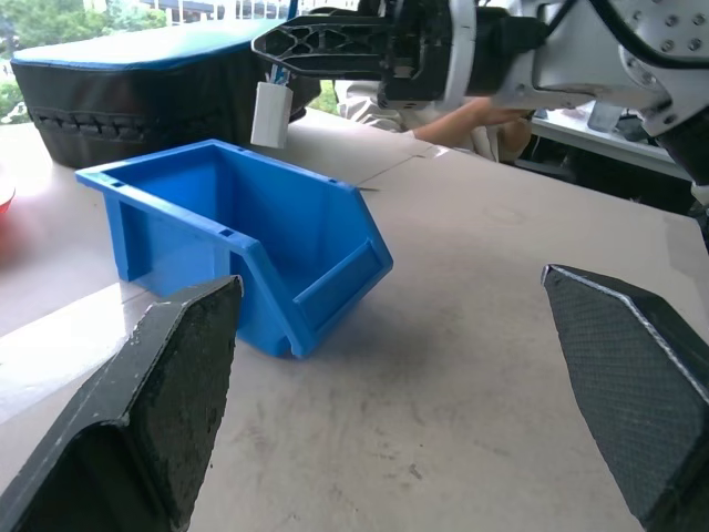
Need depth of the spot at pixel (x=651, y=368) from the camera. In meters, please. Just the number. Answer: 0.065
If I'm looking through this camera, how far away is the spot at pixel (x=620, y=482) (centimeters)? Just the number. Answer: 7.2
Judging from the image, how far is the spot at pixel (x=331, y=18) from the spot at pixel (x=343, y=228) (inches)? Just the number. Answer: 5.1
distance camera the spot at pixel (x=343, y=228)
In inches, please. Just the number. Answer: 11.8
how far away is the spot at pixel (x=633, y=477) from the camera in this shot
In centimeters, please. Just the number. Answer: 6.9
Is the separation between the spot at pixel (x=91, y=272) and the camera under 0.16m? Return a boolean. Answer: False
